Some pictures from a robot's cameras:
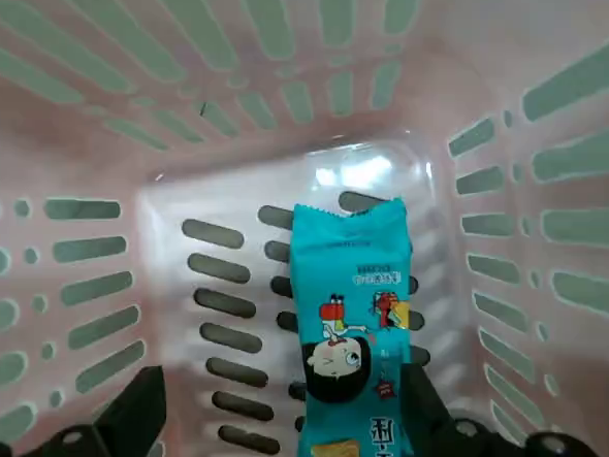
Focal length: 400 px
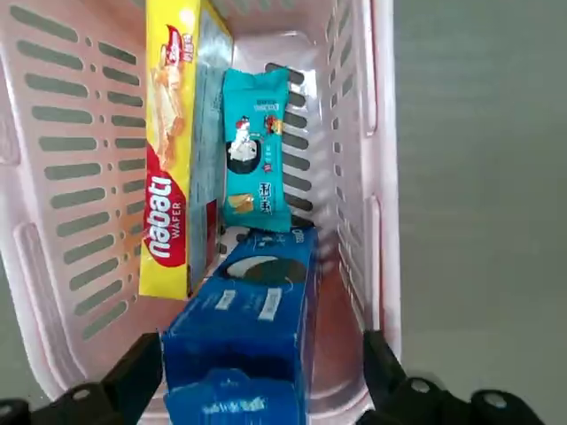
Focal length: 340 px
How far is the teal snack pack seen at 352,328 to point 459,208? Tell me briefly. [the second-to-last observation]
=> Somewhere around 7.1 centimetres.
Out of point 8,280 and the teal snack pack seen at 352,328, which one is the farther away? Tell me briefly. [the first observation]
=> That's the teal snack pack seen at 352,328.
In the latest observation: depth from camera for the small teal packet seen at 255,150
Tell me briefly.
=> Around 26.8 centimetres.
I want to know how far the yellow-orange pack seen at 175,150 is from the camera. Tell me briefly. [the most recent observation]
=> Estimated at 21.2 centimetres.
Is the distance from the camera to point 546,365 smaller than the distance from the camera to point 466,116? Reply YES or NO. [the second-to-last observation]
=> YES.
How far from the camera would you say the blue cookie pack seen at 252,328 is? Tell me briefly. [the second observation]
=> It's about 14.6 centimetres away.
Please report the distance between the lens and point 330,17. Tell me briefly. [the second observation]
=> It's about 22.3 centimetres away.
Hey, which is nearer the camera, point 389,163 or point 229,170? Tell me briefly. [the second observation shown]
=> Point 389,163 is closer to the camera.
